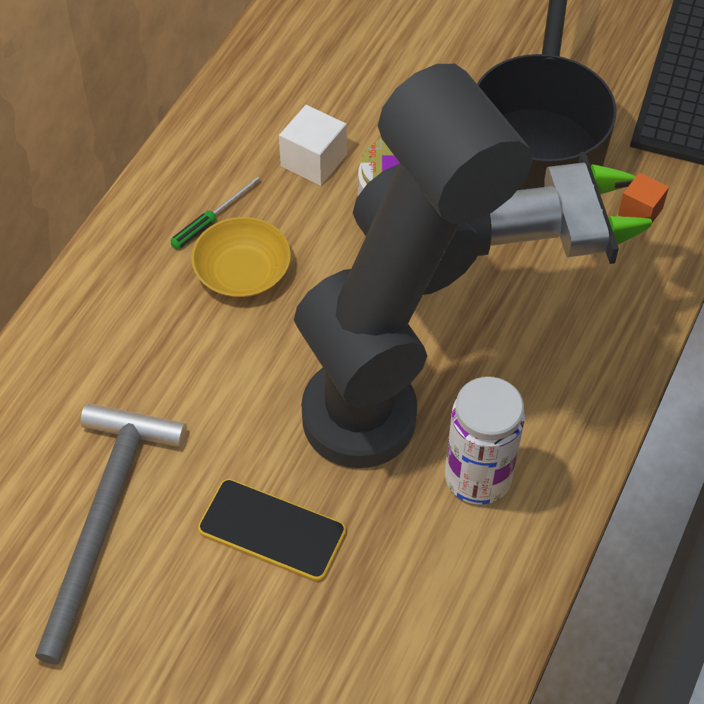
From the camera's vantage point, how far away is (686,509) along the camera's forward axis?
245.5cm

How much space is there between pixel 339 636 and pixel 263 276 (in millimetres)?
448

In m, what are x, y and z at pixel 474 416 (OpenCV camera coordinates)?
(0.118, 0.062, 1.338)

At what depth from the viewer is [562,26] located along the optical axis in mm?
1699

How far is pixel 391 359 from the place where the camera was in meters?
1.33

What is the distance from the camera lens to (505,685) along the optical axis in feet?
4.42

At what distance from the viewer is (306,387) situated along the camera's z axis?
1493mm

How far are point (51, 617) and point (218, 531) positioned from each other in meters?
0.19

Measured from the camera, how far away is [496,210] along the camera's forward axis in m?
1.42

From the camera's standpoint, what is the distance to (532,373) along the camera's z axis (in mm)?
1542

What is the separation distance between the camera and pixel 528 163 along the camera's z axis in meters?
1.19

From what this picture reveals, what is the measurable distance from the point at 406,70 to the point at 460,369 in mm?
460

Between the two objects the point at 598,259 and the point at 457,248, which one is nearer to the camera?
the point at 457,248

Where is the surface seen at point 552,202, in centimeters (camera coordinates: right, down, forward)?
(20.5, -15.3, 142.3)

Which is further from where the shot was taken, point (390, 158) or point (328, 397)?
point (390, 158)

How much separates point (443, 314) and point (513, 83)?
1.072 feet

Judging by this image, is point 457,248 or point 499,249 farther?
point 499,249
